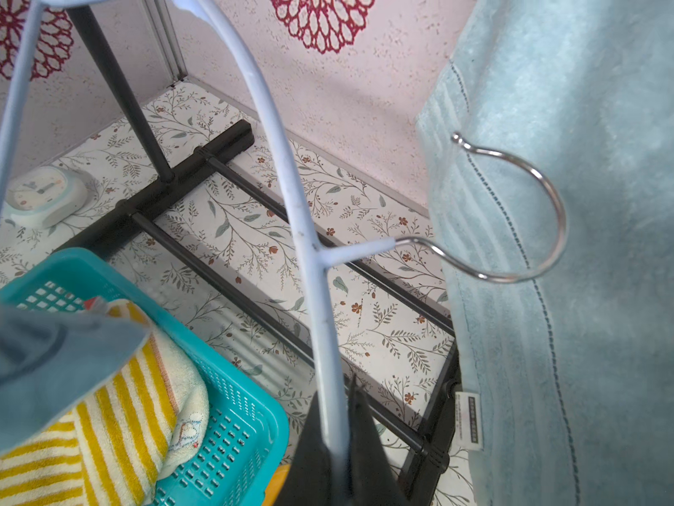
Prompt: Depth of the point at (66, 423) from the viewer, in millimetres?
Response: 292 millimetres

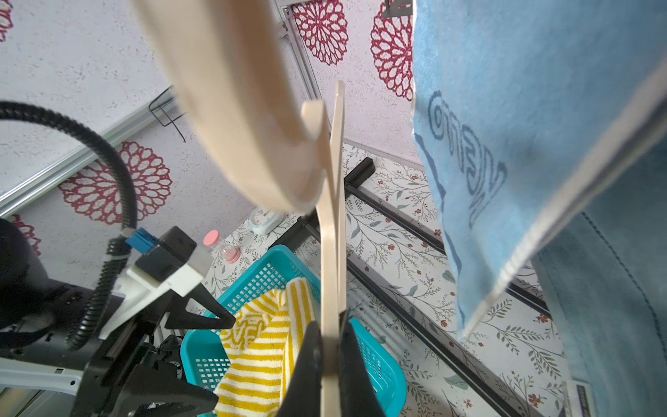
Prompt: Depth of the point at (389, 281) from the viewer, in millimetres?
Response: 503 millimetres

